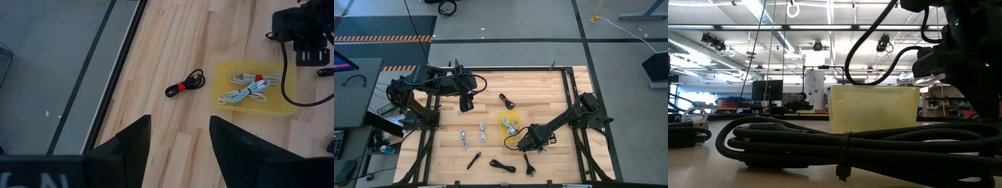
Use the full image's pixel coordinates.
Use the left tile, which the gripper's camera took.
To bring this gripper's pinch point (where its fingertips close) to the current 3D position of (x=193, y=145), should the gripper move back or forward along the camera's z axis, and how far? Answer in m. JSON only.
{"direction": "forward", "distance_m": 0.363}

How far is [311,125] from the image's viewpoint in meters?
0.418

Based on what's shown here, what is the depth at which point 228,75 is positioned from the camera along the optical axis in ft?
1.653

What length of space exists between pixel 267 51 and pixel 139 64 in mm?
408

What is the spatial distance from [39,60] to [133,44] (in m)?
1.985

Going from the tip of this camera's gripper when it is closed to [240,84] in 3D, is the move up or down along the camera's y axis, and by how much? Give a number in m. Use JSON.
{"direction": "up", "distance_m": 0.051}

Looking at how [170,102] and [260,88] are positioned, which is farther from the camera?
[170,102]

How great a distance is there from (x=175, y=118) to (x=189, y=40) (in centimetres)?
26.6

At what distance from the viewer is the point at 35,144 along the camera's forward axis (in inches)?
65.90

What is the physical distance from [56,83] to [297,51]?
210.8 cm

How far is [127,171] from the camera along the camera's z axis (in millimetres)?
60

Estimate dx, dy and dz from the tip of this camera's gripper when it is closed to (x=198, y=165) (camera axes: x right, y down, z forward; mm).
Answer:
(71, 171, 346)

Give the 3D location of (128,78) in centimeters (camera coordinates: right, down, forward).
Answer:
(-13.7, -5.8, 58.6)

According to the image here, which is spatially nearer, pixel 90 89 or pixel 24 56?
pixel 90 89

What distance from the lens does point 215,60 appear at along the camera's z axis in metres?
0.528

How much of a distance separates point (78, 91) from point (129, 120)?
4.737 feet

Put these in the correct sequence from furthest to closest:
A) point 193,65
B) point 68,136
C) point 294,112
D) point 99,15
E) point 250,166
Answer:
point 99,15
point 68,136
point 193,65
point 294,112
point 250,166

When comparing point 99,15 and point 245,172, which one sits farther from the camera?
point 99,15

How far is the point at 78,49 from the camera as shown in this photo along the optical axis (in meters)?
1.901

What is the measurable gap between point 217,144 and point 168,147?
414 mm

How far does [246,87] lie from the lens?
456 millimetres

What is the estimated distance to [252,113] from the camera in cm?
45.9

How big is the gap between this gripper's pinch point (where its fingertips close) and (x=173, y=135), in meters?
0.397

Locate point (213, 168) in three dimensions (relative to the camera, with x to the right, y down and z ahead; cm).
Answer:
(12.0, 19.3, 44.6)

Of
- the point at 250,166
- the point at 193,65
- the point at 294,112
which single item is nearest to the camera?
the point at 250,166

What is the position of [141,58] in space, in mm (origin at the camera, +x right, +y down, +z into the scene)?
(-95, -132, 598)

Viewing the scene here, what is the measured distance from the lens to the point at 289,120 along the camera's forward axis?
1.419 ft
